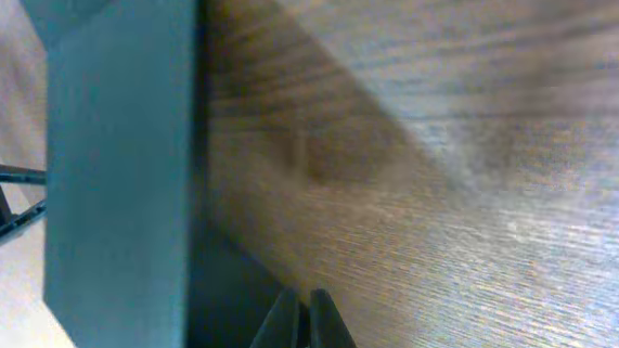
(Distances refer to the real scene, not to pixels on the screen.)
What is the direct line distance between the point at (567, 52) and the point at (386, 65)?
0.038 meters
ok so the point at (552, 72) and the point at (98, 331), which one is further away from the camera in this shot
The point at (98, 331)
What's the distance from my viewpoint to the point at (94, 266)?
0.177 meters
The point at (567, 52) is how far from the camera?
0.066 meters
What's the camera depth reading for the point at (333, 259)?
0.144 meters
Give an estimate of the distance between the point at (98, 331) and the point at (552, 72).
0.210 meters
Range to the point at (361, 257)?
0.131 meters
Need depth of the point at (386, 65) from the camera.
0.091 meters
